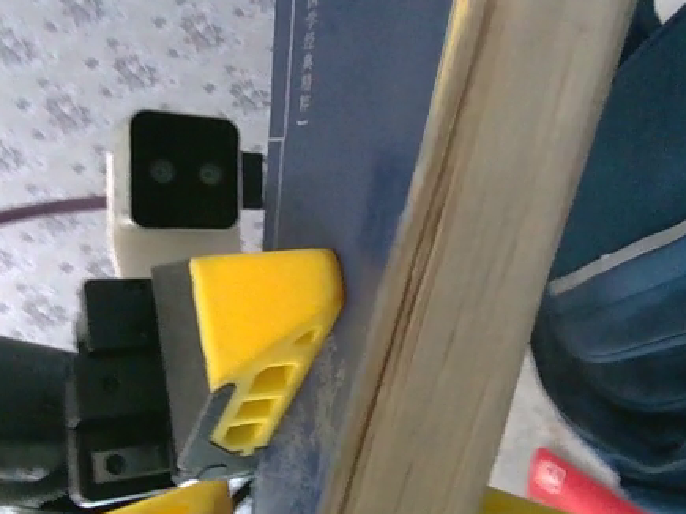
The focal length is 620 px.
Measured from the camera, the spot at pixel 484,85 is 6.4 centimeters away.
From the lens, the spot at pixel 130,327 is about 17.3 centimeters away.
The straight-line distance between the spot at pixel 130,327 and the spot at pixel 573,278 is 31.2 centimeters.
Comparing how far the spot at pixel 573,278 and the spot at pixel 137,424 are from the camera, the nearer is the spot at pixel 137,424.
